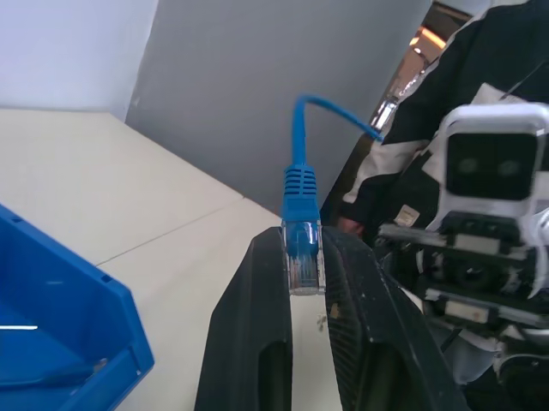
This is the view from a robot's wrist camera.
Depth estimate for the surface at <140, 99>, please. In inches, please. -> 37.8
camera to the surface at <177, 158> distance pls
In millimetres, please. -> 778
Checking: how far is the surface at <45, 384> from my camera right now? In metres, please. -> 0.223
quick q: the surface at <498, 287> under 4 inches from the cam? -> no
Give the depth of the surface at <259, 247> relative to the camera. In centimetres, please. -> 8.6
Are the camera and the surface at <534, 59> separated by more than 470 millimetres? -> yes
